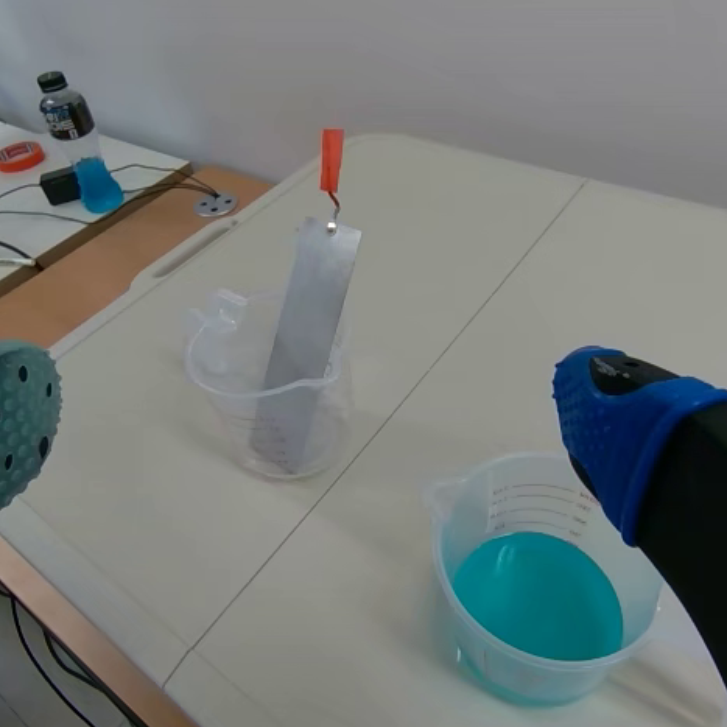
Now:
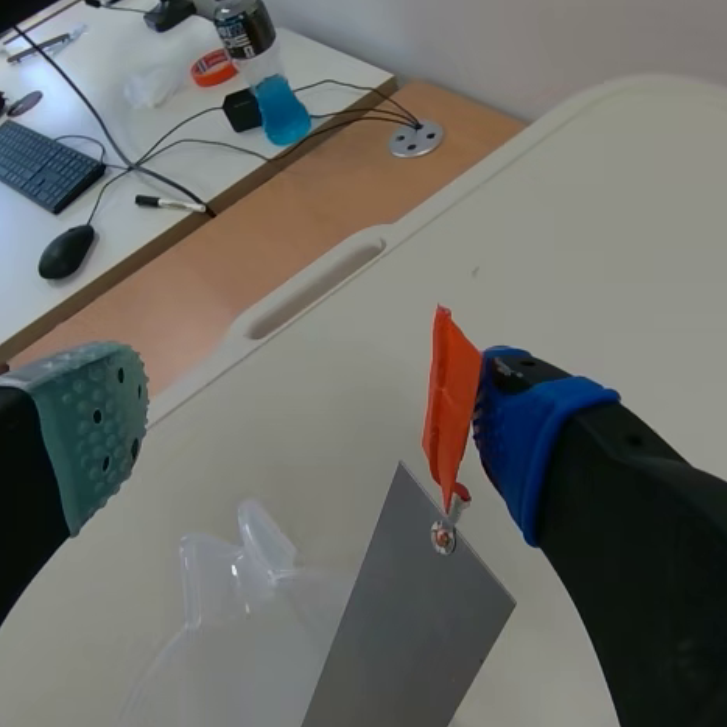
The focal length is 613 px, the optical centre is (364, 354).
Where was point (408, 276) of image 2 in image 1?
[255, 235]
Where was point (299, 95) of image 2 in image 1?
[112, 174]
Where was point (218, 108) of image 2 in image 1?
[34, 184]
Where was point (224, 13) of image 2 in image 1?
[50, 103]
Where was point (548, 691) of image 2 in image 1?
[376, 382]
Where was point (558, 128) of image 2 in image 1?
hidden
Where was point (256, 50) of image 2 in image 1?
[79, 133]
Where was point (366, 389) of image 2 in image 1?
[243, 290]
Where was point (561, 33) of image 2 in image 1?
[317, 125]
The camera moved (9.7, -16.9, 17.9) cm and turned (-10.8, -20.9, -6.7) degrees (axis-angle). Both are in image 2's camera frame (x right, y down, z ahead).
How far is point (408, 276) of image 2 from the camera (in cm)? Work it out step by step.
In image 1: (255, 235)
Lens distortion: small
With the camera's turn undone = (255, 235) rotated by (10.8, 20.9, 6.7) degrees = (505, 107)
Shift in y = 107 - 276 = -169 px
Pixels from centre = 107 - 354 = -247 px
Depth = (focal length * move down - pixels from centre * move ahead) / shift = (613 * (-16.9) - (-247) * 17.9) / (-169) = (-10359.7 - (-4421.3)) / (-169) = -5938.4 / (-169) = 35.1 cm
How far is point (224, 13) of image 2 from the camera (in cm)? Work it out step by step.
In image 1: (50, 103)
Lens distortion: small
With the camera's turn undone = (50, 103) rotated by (10.8, 20.9, 6.7) degrees = (317, -33)
Shift in x = 317 - 224 = 93 px
Pixels from centre = 317 - 364 = -47 px
Depth = (focal length * move right - pixels from centre * move ahead) / shift = (613 * 9.7 - (-47) * 17.9) / 93 = (5946.1 - (-841.3)) / 93 = 6787.4 / 93 = 73.0 cm
